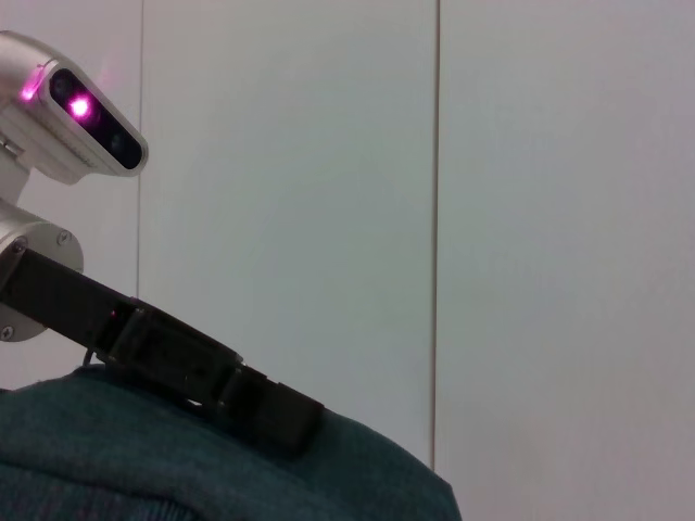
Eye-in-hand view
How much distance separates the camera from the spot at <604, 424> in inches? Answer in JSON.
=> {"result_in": 14.8}
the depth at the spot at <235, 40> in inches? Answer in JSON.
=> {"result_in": 22.4}
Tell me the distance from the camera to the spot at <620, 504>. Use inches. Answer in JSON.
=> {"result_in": 14.6}
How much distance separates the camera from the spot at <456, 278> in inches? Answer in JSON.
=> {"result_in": 16.9}
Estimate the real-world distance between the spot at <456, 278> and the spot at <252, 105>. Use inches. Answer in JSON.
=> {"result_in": 9.5}
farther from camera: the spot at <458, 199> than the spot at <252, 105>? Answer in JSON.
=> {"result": false}
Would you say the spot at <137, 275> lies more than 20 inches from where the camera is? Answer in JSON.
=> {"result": true}
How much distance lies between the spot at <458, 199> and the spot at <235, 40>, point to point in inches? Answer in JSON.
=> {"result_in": 10.5}
